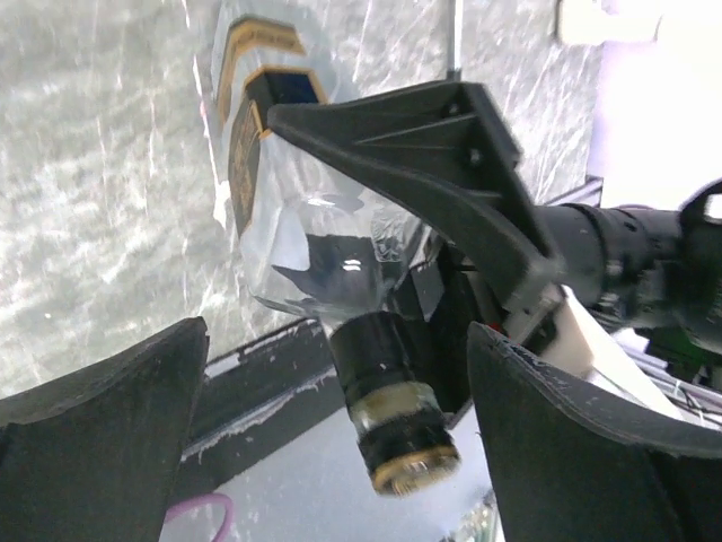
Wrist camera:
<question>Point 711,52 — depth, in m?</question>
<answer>0.631 meters</answer>
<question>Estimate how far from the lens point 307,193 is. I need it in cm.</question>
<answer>18.2 centimeters</answer>
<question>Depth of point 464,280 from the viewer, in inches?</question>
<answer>8.2 inches</answer>
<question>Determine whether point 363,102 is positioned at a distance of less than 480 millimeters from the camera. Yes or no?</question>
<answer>Yes</answer>
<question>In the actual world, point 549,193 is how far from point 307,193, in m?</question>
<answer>0.586 meters</answer>
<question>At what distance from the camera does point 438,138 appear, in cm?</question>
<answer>18.7 centimeters</answer>
